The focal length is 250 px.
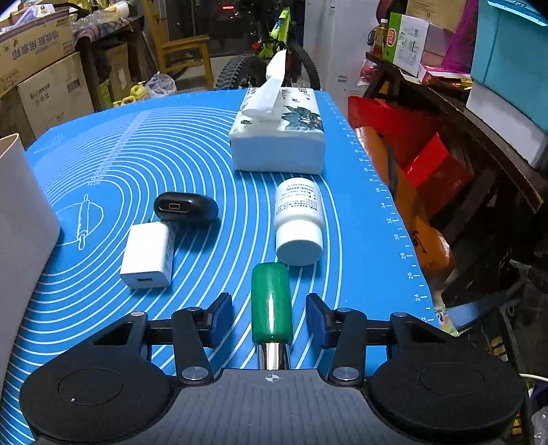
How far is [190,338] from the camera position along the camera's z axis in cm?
7.4

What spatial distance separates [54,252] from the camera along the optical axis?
0.19 metres

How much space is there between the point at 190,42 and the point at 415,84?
1.53 meters

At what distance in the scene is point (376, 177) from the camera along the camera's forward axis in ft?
0.87

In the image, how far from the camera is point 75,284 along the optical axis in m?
0.17

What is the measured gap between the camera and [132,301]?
16.9cm

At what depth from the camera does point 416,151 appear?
0.79 metres

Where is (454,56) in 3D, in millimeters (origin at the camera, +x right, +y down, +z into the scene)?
(535, -544, 461)

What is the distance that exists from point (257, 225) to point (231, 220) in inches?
0.94

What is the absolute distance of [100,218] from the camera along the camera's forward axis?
0.724ft

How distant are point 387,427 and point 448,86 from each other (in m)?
0.83

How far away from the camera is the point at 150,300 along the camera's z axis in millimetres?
170

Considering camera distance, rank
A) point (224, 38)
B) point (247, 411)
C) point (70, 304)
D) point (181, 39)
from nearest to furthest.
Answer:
point (247, 411)
point (70, 304)
point (181, 39)
point (224, 38)

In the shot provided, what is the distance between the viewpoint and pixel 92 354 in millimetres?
54

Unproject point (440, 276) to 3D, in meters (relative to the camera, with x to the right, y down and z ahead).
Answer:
(0.420, 0.091, 0.545)

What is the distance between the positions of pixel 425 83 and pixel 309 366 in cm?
79.8

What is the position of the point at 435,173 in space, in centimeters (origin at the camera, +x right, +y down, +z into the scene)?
(44.3, -18.5, 58.6)

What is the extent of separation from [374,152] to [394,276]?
41.3 cm

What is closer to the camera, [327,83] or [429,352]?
[429,352]

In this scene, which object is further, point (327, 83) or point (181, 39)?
point (181, 39)

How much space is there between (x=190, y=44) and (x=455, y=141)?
1.71 metres

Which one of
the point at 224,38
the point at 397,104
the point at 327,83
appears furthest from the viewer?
the point at 224,38

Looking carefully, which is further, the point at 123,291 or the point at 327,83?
the point at 327,83
